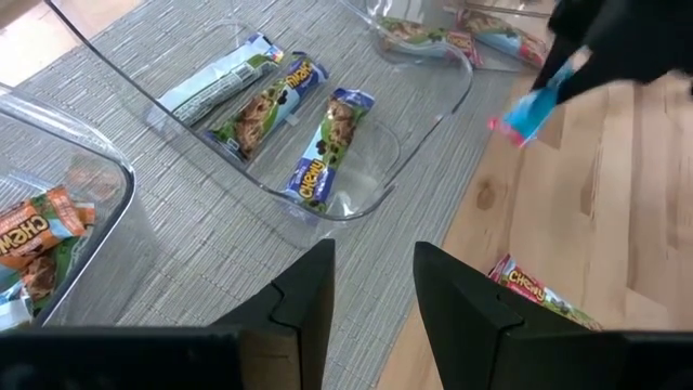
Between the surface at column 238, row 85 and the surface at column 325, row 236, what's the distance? I'd say 15.4 cm.
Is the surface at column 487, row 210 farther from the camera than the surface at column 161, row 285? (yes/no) yes
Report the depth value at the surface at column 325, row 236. Looks like 28.8 cm.
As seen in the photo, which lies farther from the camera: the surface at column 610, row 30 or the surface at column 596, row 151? I'd go with the surface at column 596, row 151.
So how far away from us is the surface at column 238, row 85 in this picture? 30.9 cm or so.
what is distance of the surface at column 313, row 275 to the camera 7.9 cm from the camera.
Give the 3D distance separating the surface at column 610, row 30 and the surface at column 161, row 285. Estimated: 33.0 cm.
